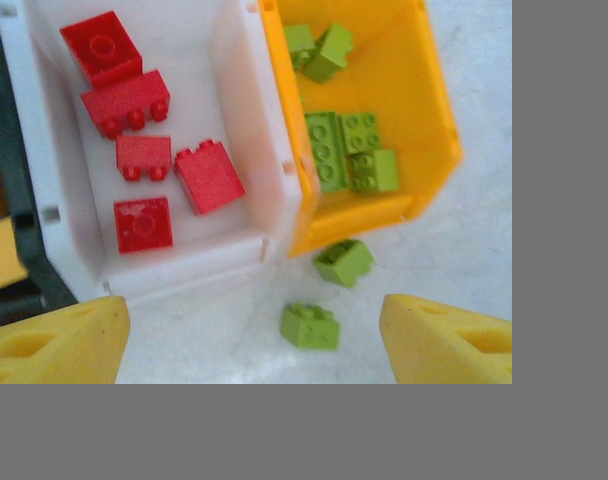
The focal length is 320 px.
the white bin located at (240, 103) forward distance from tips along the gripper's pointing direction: 135 millimeters.
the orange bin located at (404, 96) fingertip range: 204 millimeters.
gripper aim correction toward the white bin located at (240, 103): Left 7 millimeters, up 36 millimeters.
